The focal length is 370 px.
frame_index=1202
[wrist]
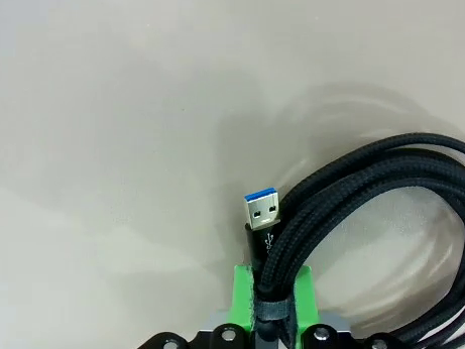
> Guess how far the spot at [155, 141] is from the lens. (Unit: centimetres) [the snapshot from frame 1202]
Depth: 14cm.
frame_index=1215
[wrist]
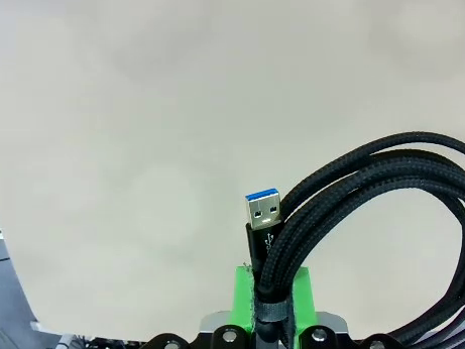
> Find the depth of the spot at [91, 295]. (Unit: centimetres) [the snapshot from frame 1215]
About 42cm from the camera.
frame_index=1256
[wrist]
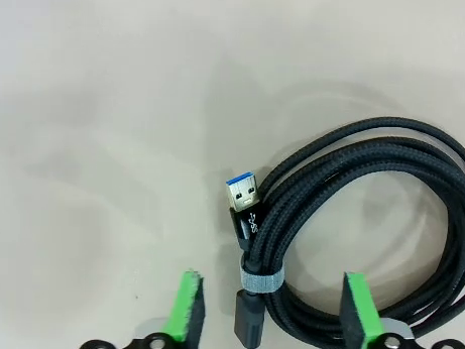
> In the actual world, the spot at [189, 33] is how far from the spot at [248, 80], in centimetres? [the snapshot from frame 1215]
Close to 7cm.
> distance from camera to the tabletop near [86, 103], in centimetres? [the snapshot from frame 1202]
14cm.
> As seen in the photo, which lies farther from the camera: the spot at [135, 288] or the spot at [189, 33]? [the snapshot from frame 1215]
The spot at [135, 288] is further.
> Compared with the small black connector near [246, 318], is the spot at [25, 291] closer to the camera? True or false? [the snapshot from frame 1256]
false
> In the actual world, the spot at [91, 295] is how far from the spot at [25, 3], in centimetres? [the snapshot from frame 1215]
Best guess: 35cm.
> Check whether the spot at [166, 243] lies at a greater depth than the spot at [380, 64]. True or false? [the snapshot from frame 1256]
true
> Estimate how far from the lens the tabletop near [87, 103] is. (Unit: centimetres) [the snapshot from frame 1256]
Its depth is about 16cm.
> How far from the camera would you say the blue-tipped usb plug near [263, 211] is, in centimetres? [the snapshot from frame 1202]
About 13cm.
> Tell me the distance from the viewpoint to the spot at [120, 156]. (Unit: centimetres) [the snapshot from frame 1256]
Somewhere near 16cm.
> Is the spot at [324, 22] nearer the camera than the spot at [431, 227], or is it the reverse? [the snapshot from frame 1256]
The spot at [324, 22], by the look of it.
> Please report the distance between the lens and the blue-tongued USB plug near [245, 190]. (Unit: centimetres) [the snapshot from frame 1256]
15cm or so.
